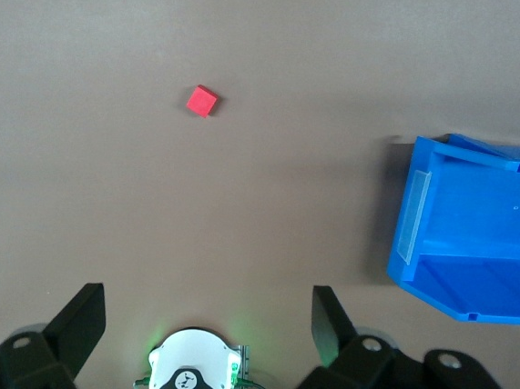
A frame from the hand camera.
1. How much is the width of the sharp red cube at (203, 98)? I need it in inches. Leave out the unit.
1.3
